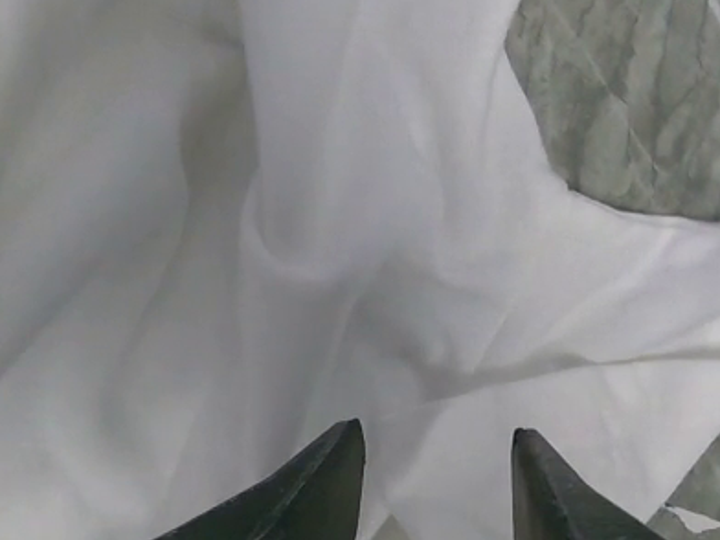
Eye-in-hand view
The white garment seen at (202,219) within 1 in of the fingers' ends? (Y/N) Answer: N.
